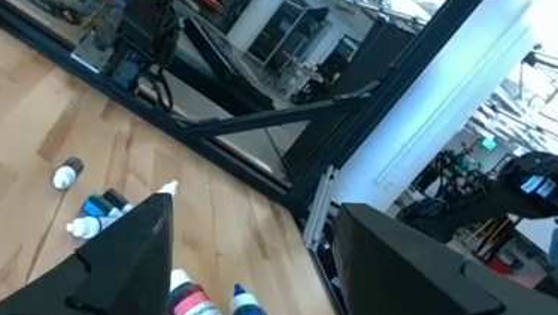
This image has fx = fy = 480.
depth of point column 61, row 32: 23in
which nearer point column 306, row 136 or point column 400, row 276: point column 400, row 276
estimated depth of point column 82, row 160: 17in
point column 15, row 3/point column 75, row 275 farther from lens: point column 15, row 3
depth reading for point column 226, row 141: 26in
